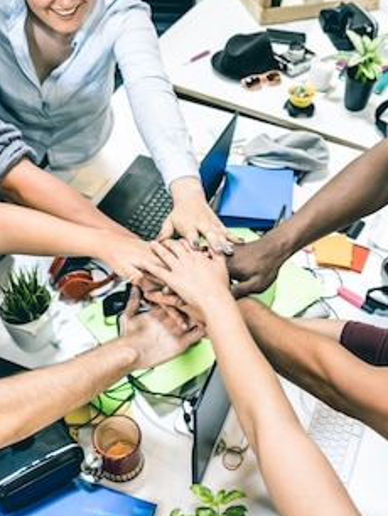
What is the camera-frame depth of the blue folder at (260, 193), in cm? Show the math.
Opposite edges: (219, 199), (293, 199)
Real size across the line of sight ≈ 23.3 cm
Size in the image = 293 - 219 = 74 px
Focal length ≈ 640 px
Distance = focal length * real size / size in the image = 640 * 23.3 / 74 = 201.5 cm
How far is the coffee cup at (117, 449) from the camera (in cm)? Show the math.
Opposite edges: (117, 414), (117, 482)
Real size across the line of sight ≈ 15.1 cm
Size in the image = 482 - 414 = 68 px
Distance = focal length * real size / size in the image = 640 * 15.1 / 68 = 142.1 cm
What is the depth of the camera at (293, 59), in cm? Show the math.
Opposite edges: (274, 56), (315, 56)
Real size across the line of sight ≈ 16.8 cm
Size in the image = 315 - 274 = 41 px
Distance = focal length * real size / size in the image = 640 * 16.8 / 41 = 262.2 cm
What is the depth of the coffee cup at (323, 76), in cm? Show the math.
Opposite edges: (321, 60), (321, 92)
Real size across the line of sight ≈ 12.7 cm
Size in the image = 92 - 60 = 32 px
Distance = focal length * real size / size in the image = 640 * 12.7 / 32 = 254.0 cm
